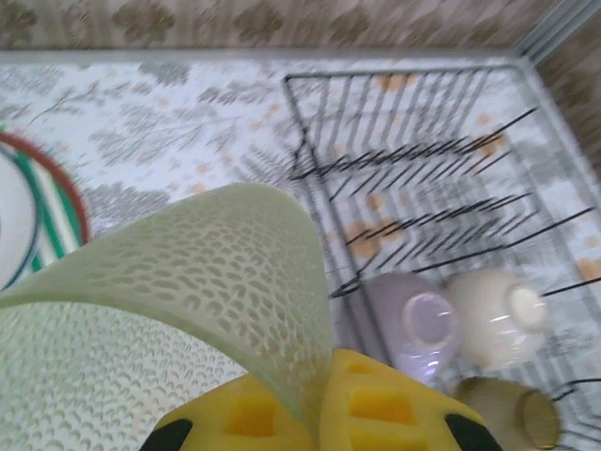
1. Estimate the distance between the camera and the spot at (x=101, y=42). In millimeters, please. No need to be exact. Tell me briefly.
474 millimetres from the camera.
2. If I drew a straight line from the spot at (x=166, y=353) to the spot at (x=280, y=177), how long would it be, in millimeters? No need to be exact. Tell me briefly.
About 361 millimetres, straight-line.
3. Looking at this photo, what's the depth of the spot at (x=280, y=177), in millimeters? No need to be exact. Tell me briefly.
Looks like 466 millimetres.
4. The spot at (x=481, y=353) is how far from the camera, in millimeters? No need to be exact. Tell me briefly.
Looks like 393 millimetres.
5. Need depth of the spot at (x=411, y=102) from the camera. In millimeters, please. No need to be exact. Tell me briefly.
Roughly 585 millimetres.
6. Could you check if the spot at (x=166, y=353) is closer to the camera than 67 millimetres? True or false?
false
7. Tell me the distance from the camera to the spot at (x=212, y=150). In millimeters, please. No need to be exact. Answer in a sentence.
That's 453 millimetres.
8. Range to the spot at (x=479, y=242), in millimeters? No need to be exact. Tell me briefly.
Looks like 523 millimetres.
